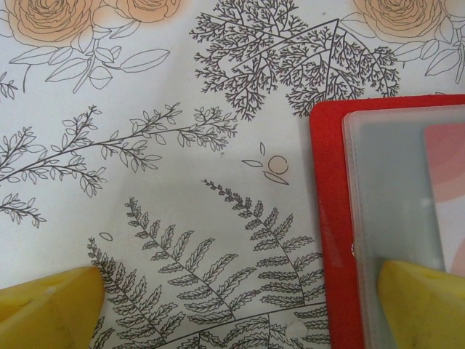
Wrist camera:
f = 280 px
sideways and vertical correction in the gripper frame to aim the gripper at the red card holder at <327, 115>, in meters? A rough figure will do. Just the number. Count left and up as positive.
[-0.03, 0.05]
